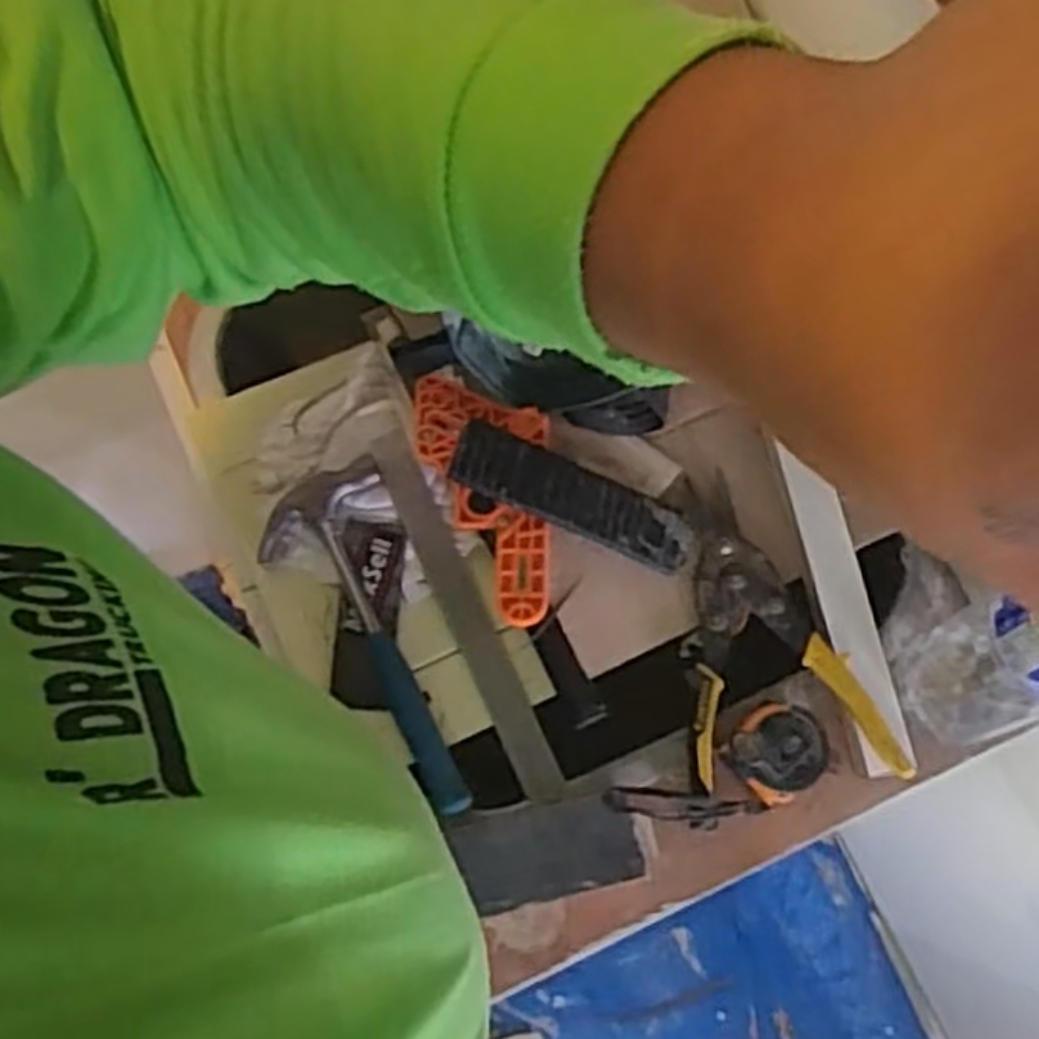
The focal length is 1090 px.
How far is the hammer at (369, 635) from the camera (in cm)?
72.1
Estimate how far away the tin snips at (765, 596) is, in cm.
74.1
